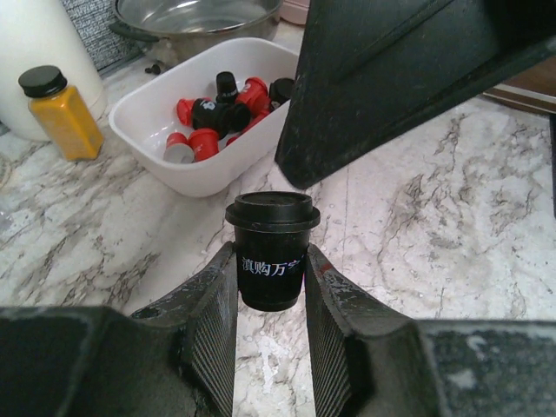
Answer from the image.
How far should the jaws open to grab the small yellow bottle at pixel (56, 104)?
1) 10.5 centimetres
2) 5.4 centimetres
2
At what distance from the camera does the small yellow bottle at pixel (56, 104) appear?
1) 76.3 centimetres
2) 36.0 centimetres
2
